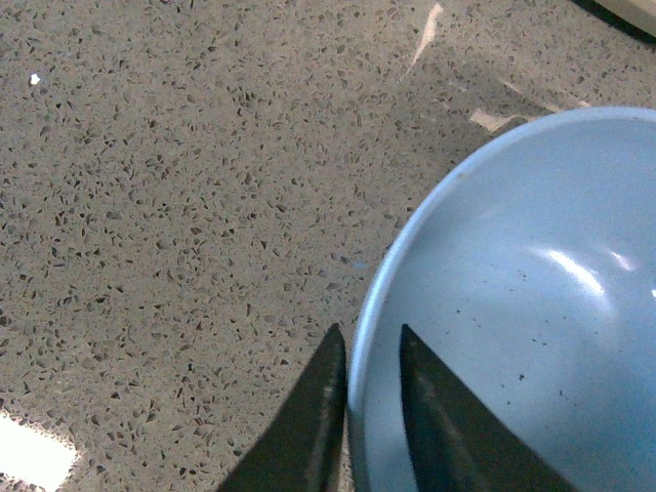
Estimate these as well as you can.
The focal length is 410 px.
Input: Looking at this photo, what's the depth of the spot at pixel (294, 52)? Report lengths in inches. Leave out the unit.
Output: 5.8
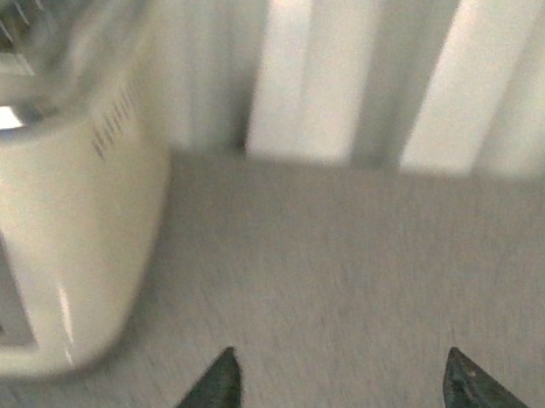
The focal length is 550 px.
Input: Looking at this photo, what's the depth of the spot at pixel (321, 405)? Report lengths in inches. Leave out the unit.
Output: 13.9
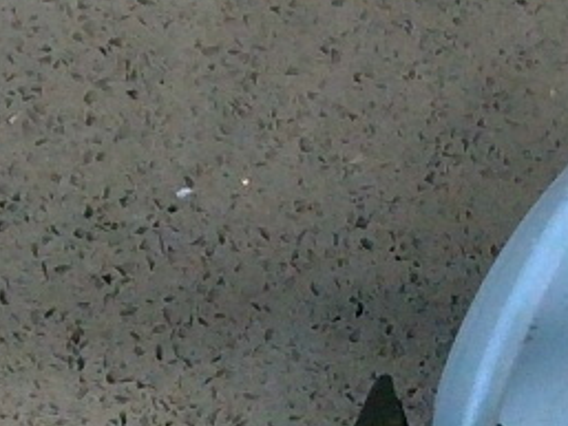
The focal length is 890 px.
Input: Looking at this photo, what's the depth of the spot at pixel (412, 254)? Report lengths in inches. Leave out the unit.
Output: 7.7
